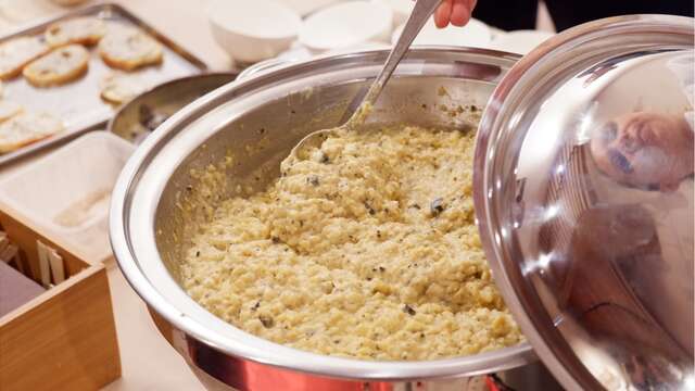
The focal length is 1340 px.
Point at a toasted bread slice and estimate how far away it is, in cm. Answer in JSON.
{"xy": [58, 66], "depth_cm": 163.0}
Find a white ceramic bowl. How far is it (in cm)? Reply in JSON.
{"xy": [452, 35], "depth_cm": 154.9}
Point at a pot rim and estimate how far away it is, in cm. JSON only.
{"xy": [250, 340], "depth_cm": 99.1}
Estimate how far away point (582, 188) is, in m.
0.983
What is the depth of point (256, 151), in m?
1.236
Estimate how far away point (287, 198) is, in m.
1.151
